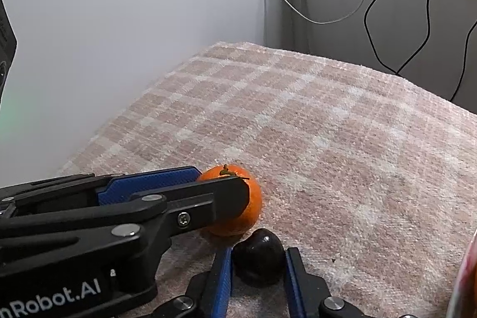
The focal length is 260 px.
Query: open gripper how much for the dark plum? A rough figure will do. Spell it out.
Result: Twenty-five millimetres
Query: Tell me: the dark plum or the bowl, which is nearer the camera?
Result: The bowl
